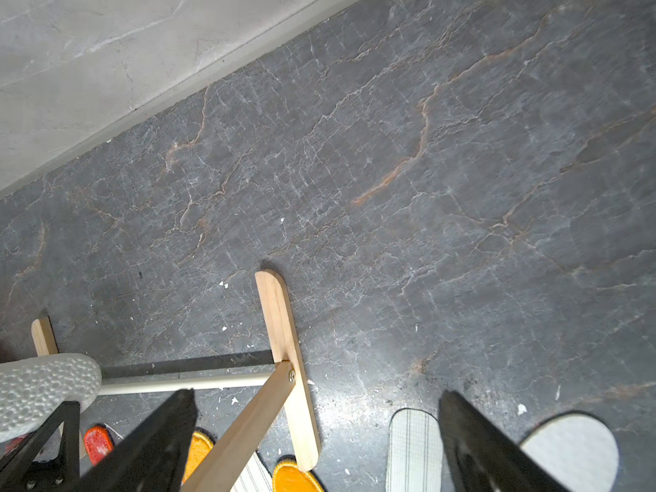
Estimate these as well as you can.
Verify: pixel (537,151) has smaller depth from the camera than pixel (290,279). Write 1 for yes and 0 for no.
1

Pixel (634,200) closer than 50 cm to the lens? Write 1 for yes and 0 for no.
1

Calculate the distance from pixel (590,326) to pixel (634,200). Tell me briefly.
Roughly 10.0 cm in a straight line.

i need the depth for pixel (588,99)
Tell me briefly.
That's 22.3 cm.

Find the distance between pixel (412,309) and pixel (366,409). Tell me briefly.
I get 11.7 cm.

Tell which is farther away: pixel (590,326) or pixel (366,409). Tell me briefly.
Pixel (366,409) lies farther out.

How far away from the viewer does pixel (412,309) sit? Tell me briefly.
Its depth is about 27.7 cm.

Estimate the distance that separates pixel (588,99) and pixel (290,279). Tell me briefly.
The distance is about 29.9 cm.

